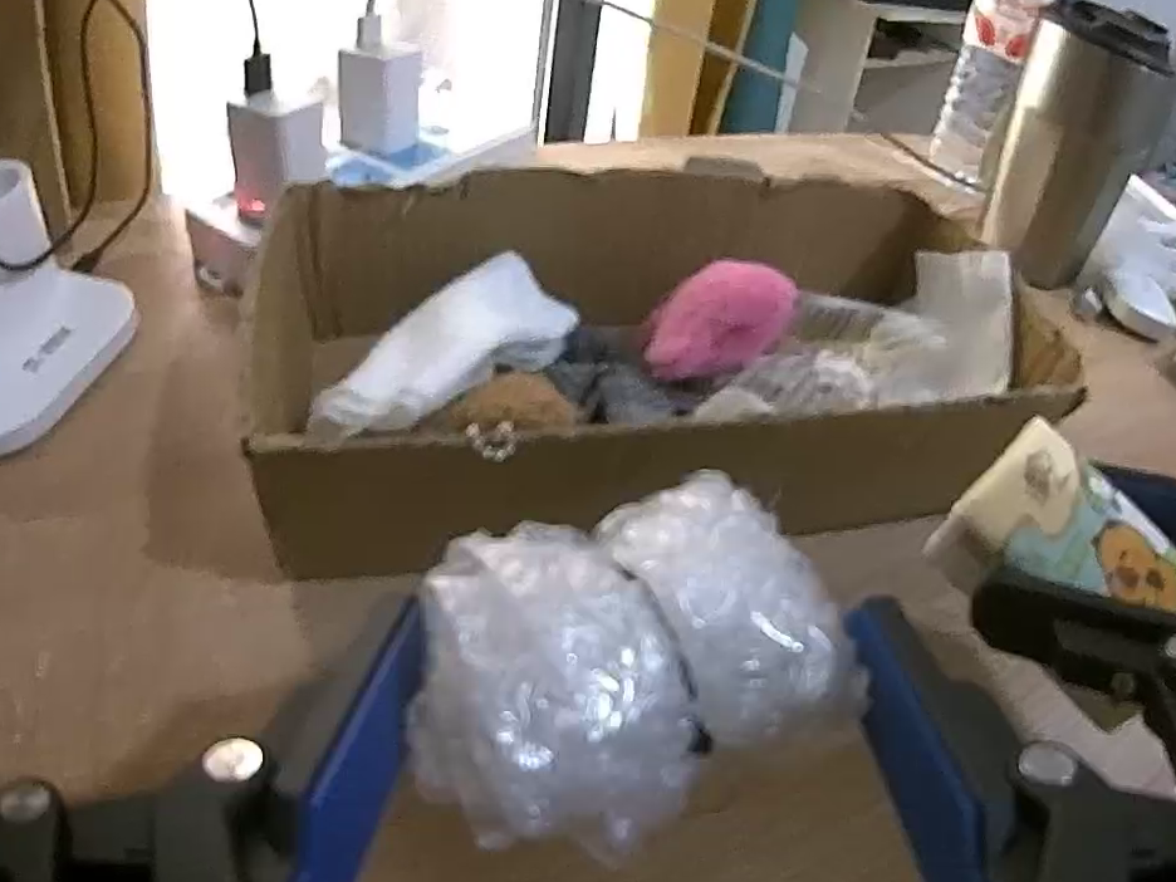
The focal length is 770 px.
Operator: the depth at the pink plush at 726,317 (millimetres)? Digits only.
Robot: 235
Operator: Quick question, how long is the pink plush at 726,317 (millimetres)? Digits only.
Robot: 53
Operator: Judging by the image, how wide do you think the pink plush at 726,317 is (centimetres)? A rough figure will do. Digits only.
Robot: 3
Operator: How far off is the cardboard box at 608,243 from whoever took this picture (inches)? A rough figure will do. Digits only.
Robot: 11
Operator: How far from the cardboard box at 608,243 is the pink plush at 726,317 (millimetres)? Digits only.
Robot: 73
